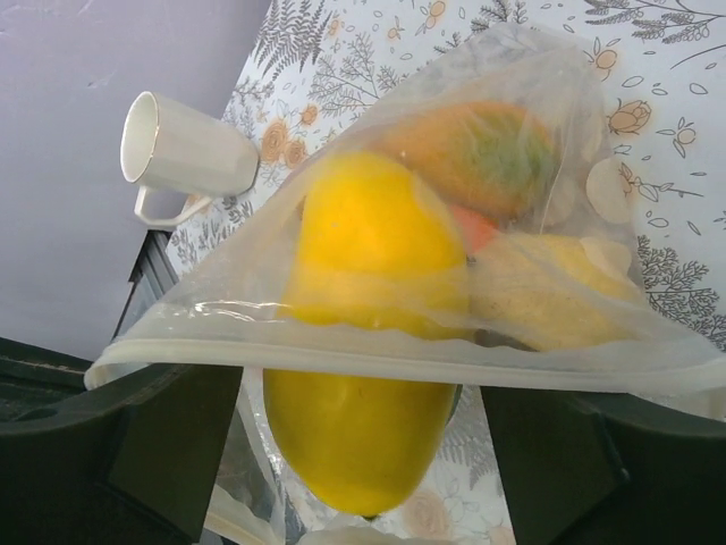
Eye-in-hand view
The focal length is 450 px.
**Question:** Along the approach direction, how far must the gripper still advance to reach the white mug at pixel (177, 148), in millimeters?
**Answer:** That'd be 258mm.

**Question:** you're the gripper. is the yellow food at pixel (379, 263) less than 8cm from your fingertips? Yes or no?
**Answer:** yes

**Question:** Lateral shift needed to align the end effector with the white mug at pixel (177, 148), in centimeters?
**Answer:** I'd say 16.5cm to the left.

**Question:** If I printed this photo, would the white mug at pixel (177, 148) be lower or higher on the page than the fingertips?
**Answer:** The white mug at pixel (177, 148) is higher in the photo.

